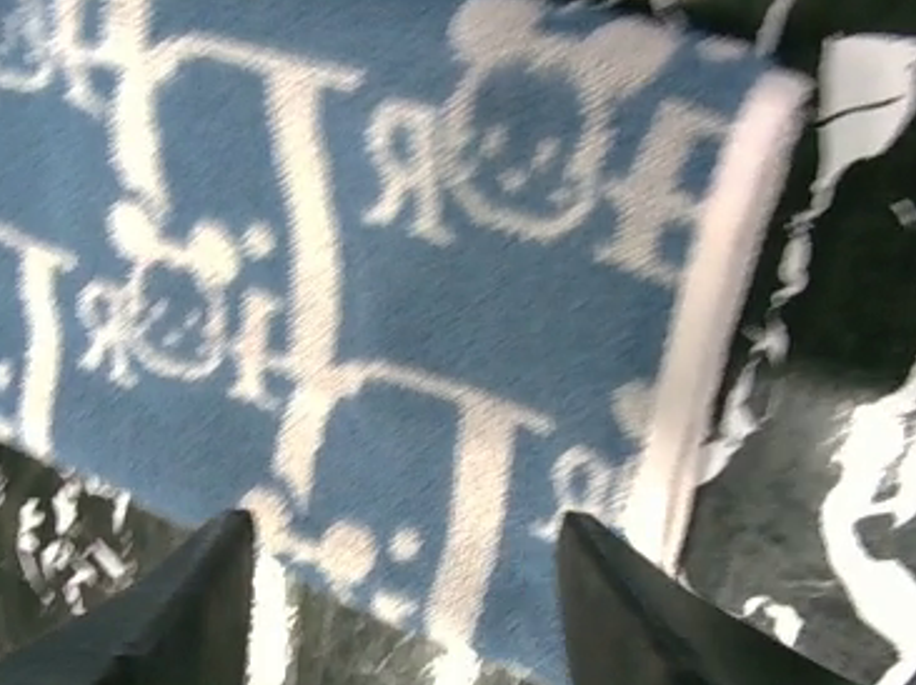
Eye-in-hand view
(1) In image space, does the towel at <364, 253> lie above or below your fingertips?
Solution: Above.
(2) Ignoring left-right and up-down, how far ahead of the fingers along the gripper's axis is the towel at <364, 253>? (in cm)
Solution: 5.0 centimeters.
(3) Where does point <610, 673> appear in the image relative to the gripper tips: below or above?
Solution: Below.
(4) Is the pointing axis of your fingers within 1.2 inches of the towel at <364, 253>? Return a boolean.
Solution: True
